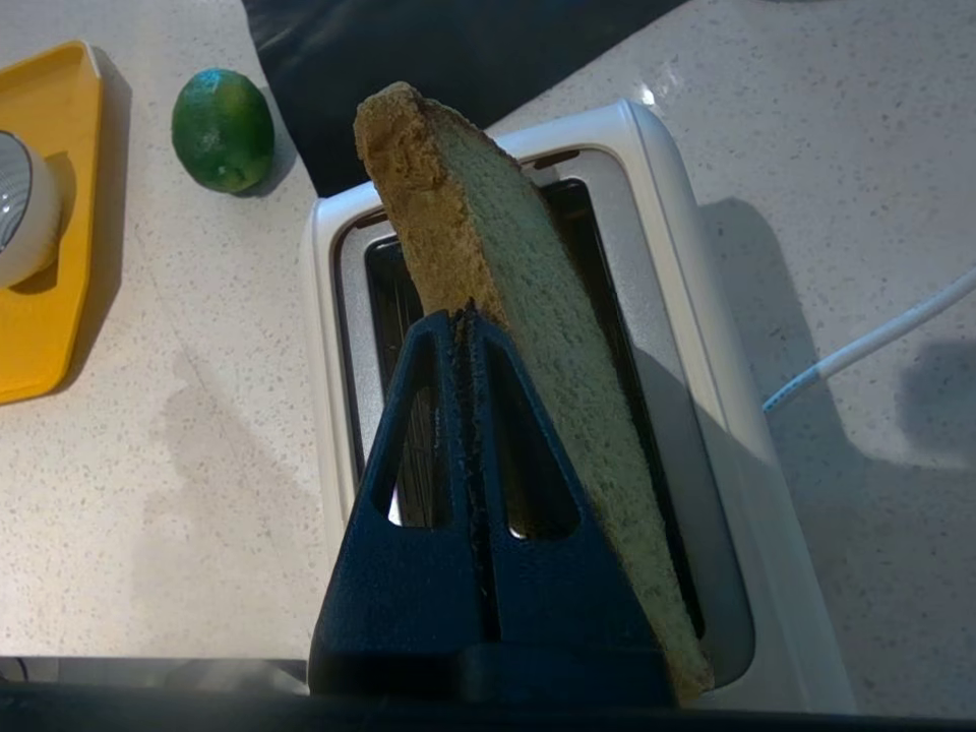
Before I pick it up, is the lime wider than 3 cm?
Yes

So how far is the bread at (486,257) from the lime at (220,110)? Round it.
34 cm

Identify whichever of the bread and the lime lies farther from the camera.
The lime

